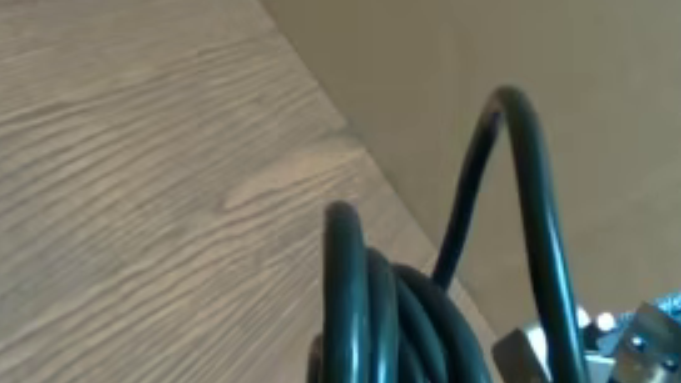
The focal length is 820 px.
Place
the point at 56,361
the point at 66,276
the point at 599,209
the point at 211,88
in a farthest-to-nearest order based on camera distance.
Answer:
the point at 599,209
the point at 211,88
the point at 66,276
the point at 56,361

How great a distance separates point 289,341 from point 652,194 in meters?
0.38

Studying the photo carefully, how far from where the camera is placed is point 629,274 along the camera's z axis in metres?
0.80

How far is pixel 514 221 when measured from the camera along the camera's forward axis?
839mm

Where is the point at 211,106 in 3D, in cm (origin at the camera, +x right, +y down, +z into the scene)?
(-11.1, -7.3, 71.6)

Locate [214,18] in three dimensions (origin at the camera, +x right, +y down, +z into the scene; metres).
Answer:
(-0.120, -0.163, 0.790)

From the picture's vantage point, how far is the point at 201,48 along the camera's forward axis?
75.1 cm

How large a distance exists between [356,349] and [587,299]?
0.78m

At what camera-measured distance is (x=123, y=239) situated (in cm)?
56.3

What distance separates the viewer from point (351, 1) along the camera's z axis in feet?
2.74

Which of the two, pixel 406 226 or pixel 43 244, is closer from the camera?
pixel 43 244

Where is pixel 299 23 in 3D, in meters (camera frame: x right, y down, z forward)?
(-0.043, -0.175, 0.869)

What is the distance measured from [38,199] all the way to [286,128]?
30.0cm

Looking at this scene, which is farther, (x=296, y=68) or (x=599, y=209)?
(x=296, y=68)

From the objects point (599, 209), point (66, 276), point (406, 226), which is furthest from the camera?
point (406, 226)

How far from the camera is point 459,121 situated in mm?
828

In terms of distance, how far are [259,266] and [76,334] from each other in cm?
18.7

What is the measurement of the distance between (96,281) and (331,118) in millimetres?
389

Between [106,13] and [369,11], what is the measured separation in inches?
10.67

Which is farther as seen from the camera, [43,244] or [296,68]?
[296,68]

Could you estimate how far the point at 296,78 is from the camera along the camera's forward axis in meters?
0.85

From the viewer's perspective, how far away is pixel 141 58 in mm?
678

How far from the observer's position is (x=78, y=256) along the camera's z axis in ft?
1.73
